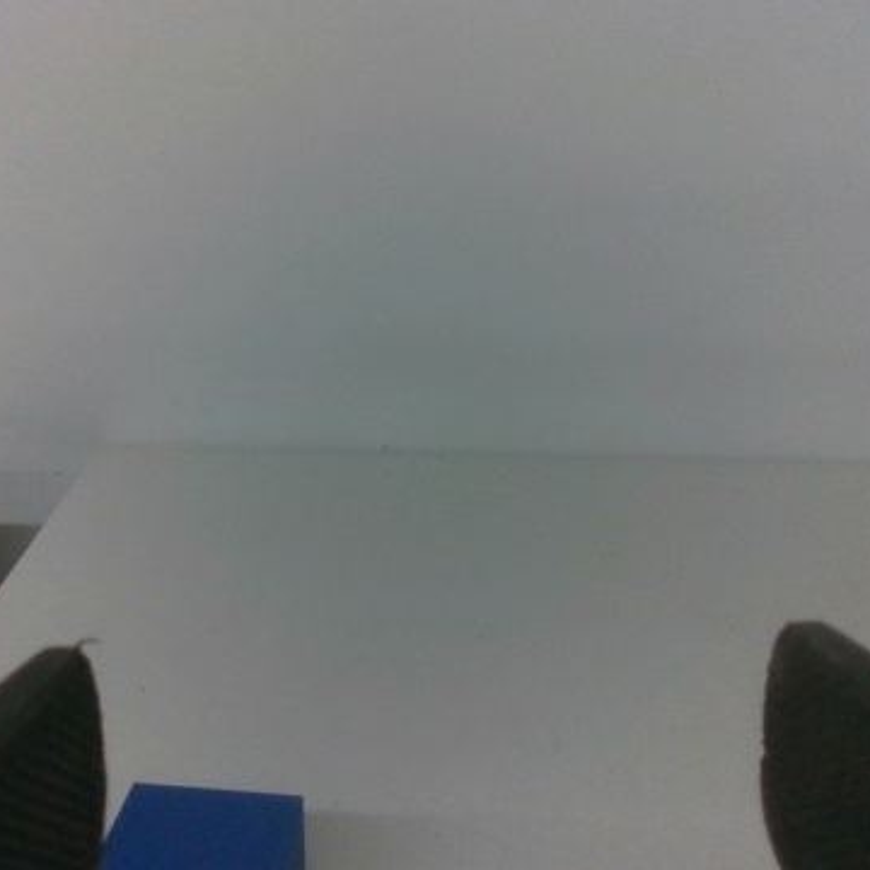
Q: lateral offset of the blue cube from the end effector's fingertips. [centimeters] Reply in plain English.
Probably 6.3 cm to the left.
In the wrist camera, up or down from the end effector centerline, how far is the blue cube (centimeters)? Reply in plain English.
Just 14.0 cm down.
